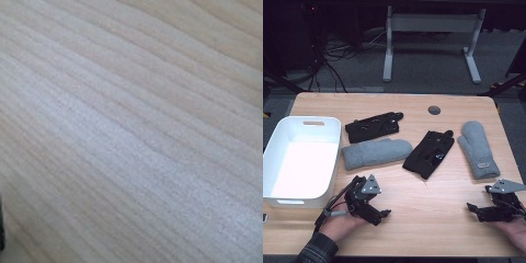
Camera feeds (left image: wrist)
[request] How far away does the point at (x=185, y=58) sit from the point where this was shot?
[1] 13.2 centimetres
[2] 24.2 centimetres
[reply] 1
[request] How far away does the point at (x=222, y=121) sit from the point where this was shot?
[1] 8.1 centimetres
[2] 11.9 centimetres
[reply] 2
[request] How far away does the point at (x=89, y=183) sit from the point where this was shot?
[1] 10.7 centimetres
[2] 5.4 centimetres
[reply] 1
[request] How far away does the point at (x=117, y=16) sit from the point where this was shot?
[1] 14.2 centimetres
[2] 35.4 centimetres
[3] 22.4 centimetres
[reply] 1
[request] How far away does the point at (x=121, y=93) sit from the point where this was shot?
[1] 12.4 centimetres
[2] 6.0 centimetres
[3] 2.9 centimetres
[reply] 1
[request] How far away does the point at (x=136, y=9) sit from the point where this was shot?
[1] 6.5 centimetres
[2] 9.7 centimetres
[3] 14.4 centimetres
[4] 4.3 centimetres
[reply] 3
